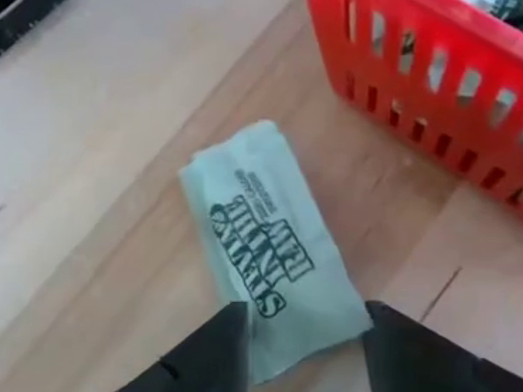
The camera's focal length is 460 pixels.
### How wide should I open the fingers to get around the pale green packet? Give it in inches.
roughly 1.2 inches

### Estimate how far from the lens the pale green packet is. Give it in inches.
Maybe 4.4 inches.

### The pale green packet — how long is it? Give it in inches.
It comes to about 2.4 inches.

